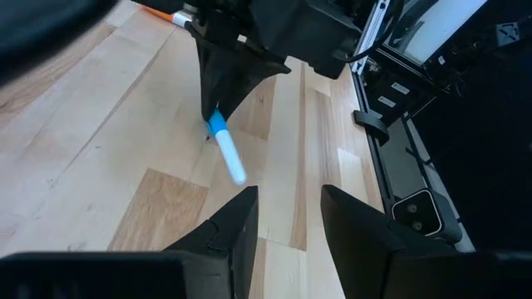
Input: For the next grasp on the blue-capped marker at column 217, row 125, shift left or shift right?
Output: Left.
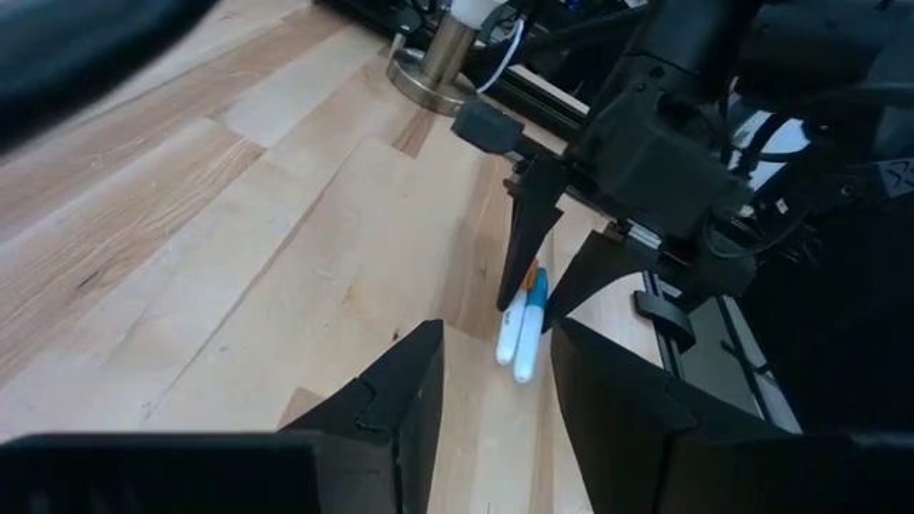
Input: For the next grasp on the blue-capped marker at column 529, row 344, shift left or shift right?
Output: Right.
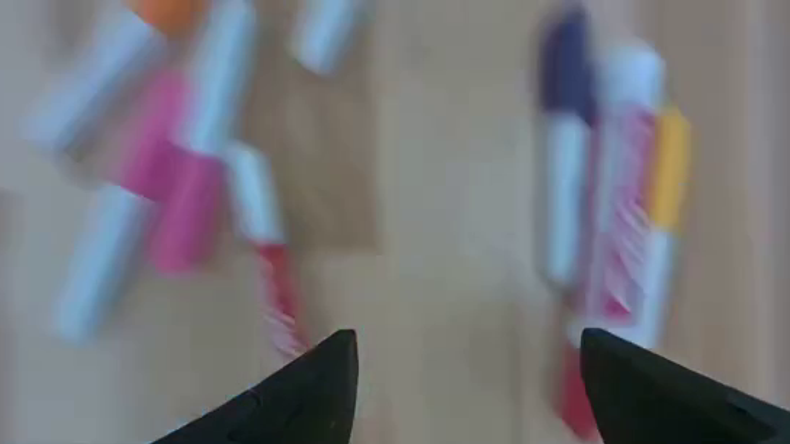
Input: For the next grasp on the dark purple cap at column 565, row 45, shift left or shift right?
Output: Right.
